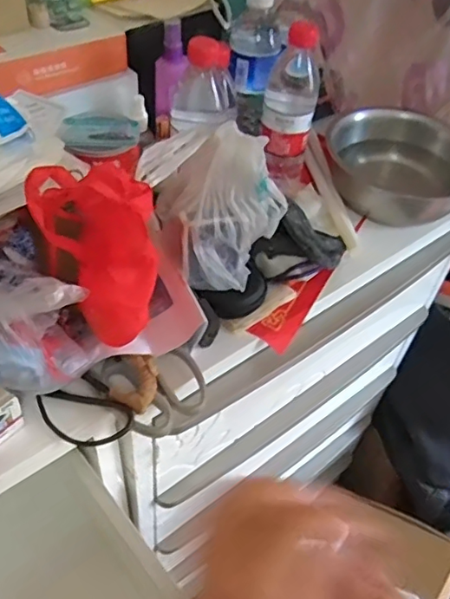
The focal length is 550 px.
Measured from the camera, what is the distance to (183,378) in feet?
1.81

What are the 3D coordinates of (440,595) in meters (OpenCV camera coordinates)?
(0.406, 0.560, 1.039)

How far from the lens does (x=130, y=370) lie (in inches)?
20.32

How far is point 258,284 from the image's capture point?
59.1cm

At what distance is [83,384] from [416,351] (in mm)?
774

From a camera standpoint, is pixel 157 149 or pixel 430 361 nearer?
pixel 157 149

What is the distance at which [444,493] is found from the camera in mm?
1128

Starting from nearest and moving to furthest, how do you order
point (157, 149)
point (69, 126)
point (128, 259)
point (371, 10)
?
point (128, 259)
point (157, 149)
point (69, 126)
point (371, 10)

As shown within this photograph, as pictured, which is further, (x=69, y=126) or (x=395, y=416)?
(x=395, y=416)

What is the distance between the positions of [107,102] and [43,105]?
135 mm

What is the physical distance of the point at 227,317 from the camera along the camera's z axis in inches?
22.75

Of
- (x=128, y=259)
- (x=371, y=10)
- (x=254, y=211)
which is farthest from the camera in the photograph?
(x=371, y=10)

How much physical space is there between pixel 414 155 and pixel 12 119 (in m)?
0.54

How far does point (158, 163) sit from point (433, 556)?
0.97 m

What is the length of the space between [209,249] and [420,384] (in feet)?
2.39

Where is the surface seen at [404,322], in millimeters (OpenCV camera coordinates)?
(301, 40, 933)

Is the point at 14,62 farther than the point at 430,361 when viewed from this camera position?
No

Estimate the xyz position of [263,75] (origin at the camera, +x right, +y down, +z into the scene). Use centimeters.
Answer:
(4.6, -26.8, 67.2)

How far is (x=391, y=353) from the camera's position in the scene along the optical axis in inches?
40.24

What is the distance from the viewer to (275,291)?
610mm

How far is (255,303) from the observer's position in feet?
1.93

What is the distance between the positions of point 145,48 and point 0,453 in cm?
44.8

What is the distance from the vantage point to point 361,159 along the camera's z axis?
2.516 ft
